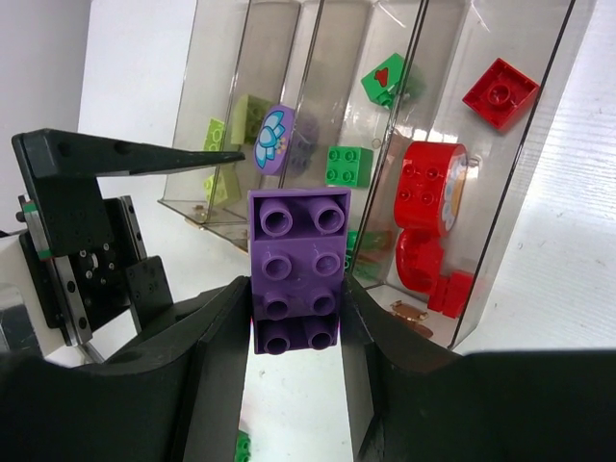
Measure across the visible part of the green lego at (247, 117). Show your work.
True span ≈ 5.0 cm
Edges: (235, 144), (257, 97)
Span in the image = sqrt((257 - 235)^2 + (144 - 97)^2) = 52 px
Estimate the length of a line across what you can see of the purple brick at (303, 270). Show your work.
True span ≈ 3.0 cm
Edges: (253, 271), (343, 270)
Span in the image = sqrt((343 - 253)^2 + (271 - 270)^2) = 90 px
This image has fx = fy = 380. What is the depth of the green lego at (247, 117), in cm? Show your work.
Distance = focal length * true span / span in the image = 380 * 5.0 / 52 = 36.5 cm
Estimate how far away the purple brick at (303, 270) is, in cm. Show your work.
Distance = focal length * true span / span in the image = 380 * 3.0 / 90 = 12.7 cm
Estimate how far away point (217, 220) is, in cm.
36.9
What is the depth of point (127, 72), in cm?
56.1
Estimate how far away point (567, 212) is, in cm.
23.4
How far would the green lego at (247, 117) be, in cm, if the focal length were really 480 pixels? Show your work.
Distance = focal length * true span / span in the image = 480 * 5.0 / 52 = 46.2 cm
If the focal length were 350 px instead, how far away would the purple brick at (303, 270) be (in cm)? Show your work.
Distance = focal length * true span / span in the image = 350 * 3.0 / 90 = 11.7 cm
